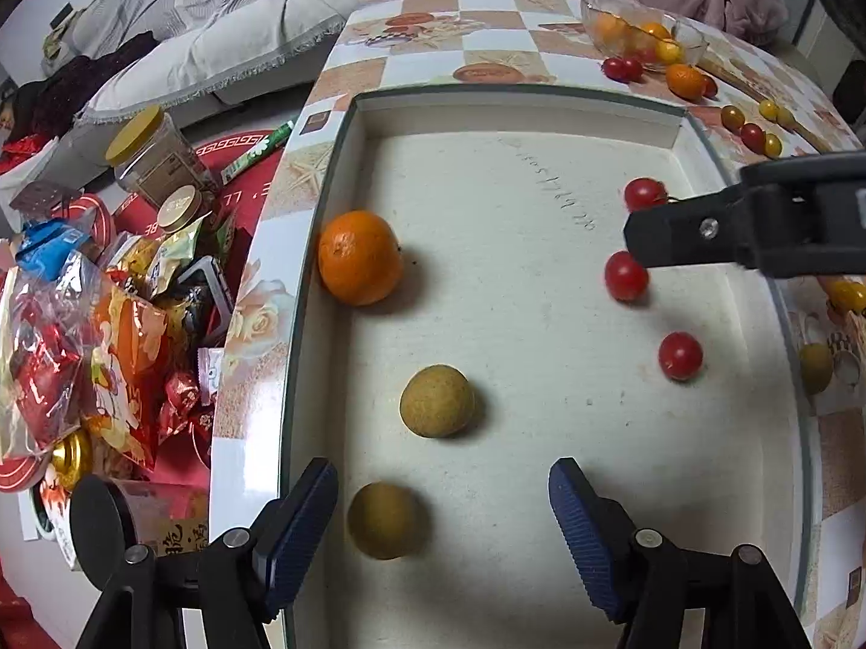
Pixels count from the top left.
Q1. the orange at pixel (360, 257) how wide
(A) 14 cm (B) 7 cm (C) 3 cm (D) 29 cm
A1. C

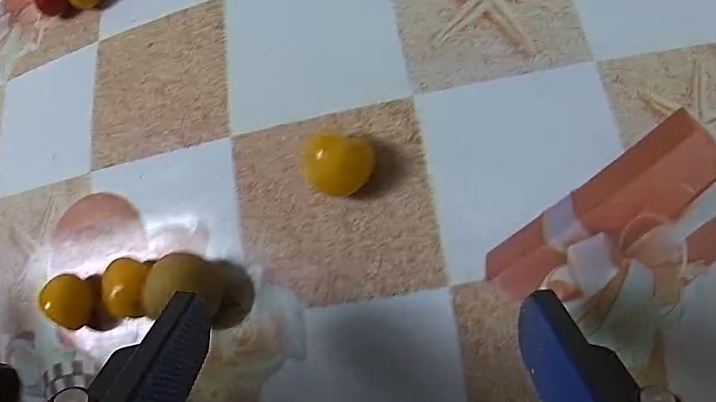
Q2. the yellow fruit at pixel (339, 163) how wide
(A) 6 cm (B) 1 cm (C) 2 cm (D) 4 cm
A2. C

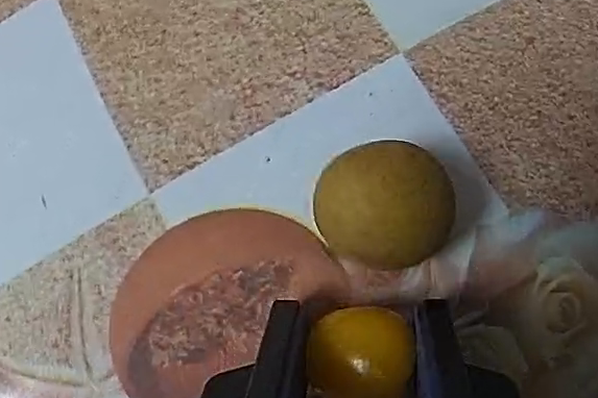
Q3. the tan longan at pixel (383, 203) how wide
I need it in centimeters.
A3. 3 cm

